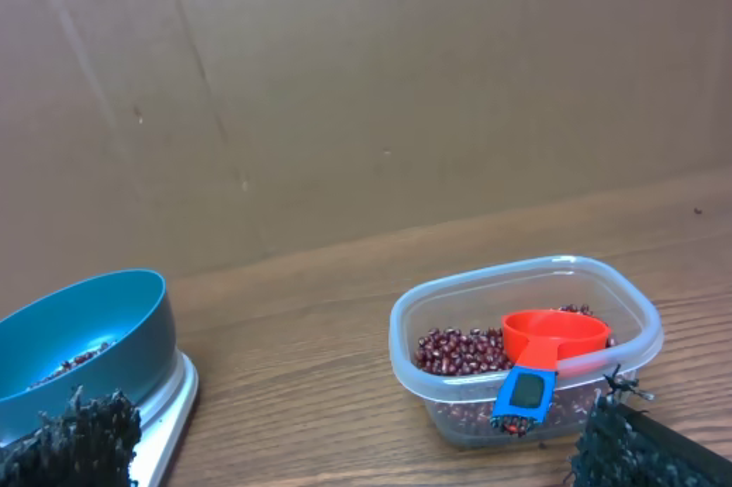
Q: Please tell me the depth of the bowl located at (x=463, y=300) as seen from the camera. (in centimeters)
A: 35 cm
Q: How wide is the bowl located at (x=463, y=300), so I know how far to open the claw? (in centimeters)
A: 15 cm
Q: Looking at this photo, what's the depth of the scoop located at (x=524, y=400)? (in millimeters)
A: 208 mm
